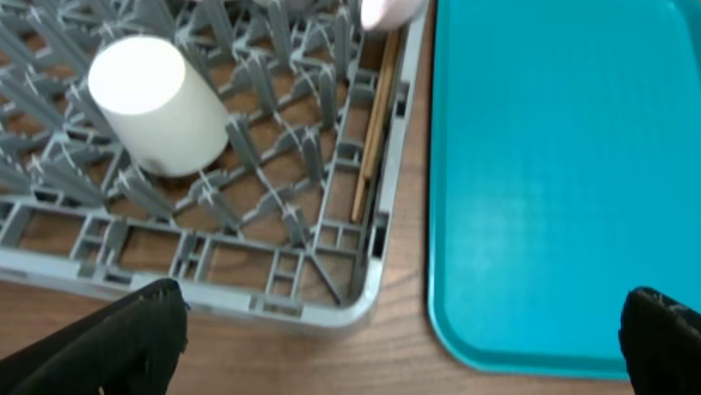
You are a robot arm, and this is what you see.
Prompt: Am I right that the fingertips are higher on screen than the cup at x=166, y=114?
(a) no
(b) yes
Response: a

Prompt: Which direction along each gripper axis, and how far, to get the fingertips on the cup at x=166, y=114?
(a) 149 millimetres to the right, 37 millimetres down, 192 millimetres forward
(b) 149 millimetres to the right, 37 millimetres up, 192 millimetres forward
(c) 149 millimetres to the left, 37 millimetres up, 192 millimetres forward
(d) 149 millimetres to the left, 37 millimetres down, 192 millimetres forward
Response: d

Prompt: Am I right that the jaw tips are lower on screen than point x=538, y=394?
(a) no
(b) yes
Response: a

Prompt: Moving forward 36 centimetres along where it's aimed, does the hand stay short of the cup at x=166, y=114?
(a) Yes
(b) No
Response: b

